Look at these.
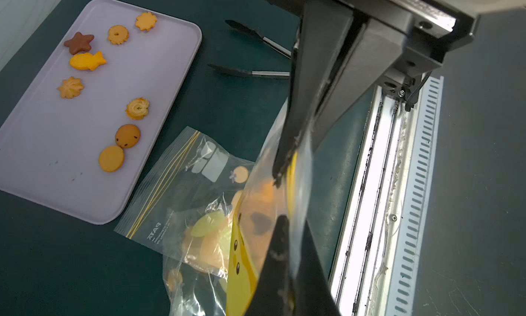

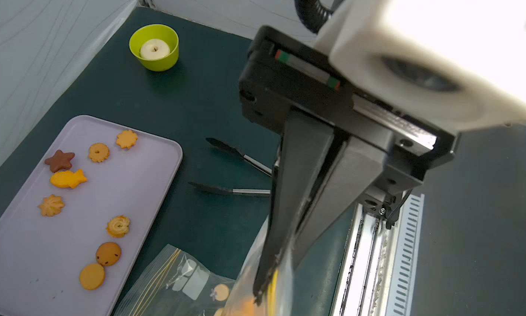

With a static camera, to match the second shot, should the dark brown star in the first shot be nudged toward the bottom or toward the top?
Toward the bottom
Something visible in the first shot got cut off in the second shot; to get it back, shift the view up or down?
Down
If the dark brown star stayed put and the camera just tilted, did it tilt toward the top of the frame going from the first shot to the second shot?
Yes
